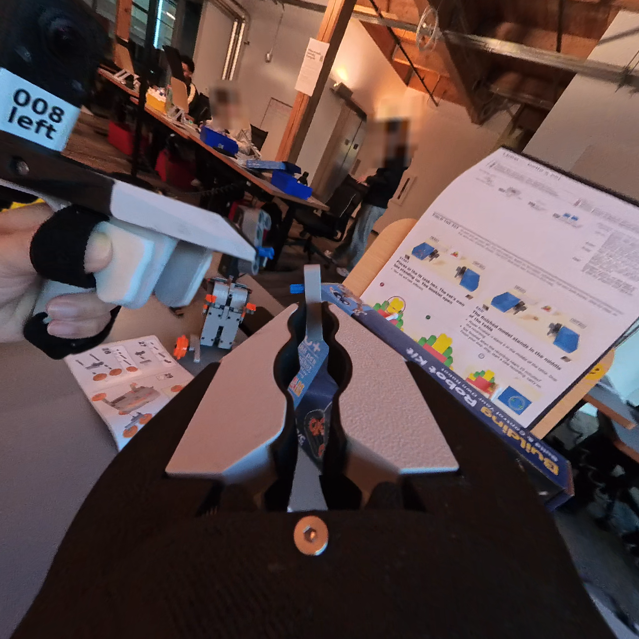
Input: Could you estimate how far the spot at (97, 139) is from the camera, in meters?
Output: 3.84 m
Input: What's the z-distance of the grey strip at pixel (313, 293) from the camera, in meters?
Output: 0.15 m
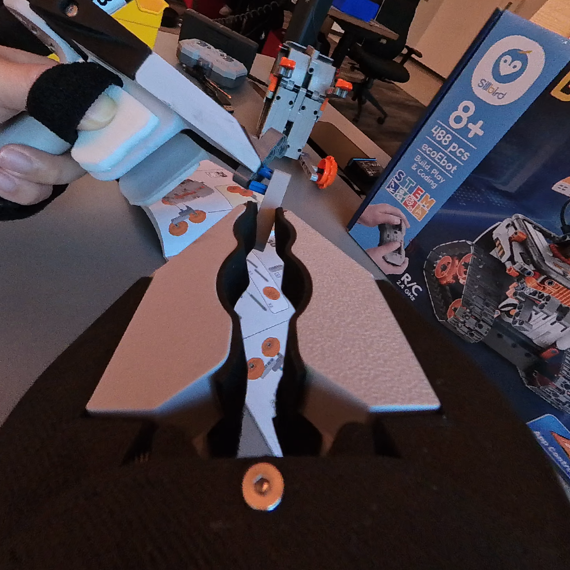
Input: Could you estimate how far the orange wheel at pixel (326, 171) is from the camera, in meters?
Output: 0.40 m
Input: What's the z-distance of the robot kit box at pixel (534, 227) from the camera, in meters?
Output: 0.26 m
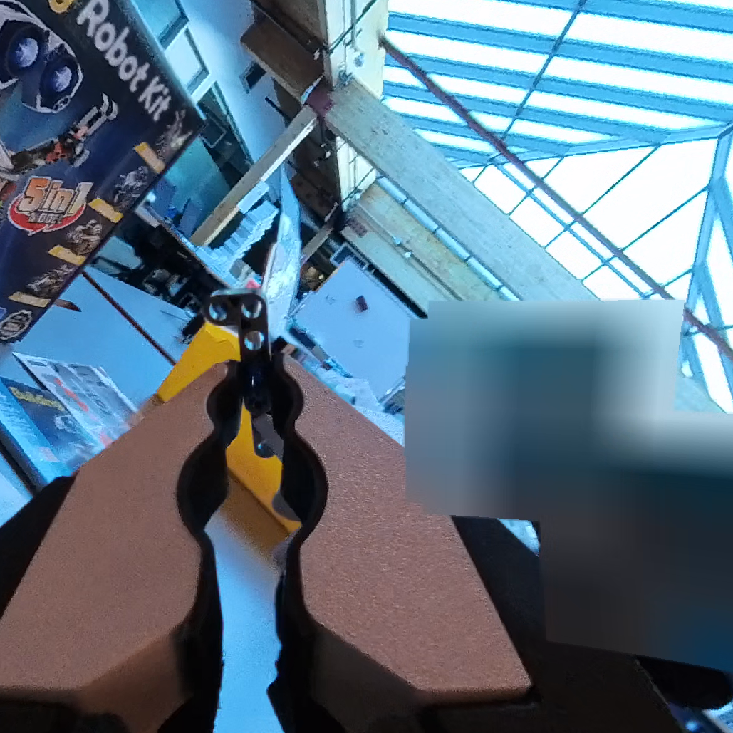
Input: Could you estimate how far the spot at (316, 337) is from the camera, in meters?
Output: 4.22 m
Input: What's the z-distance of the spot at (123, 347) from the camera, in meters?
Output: 0.66 m
